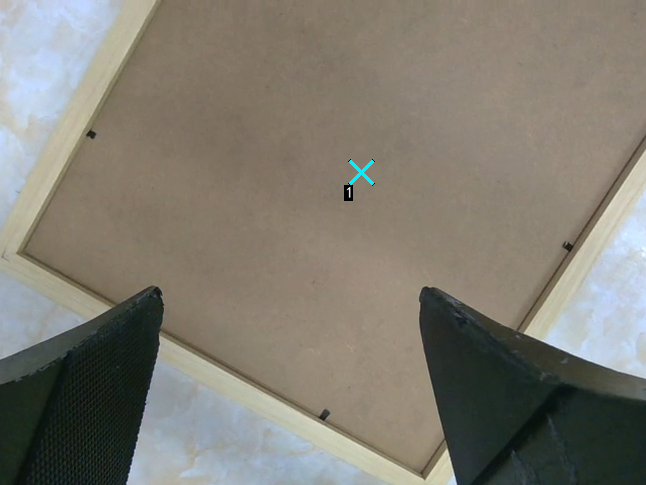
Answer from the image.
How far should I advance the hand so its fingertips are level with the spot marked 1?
13.6 cm

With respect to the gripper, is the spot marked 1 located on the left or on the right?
right

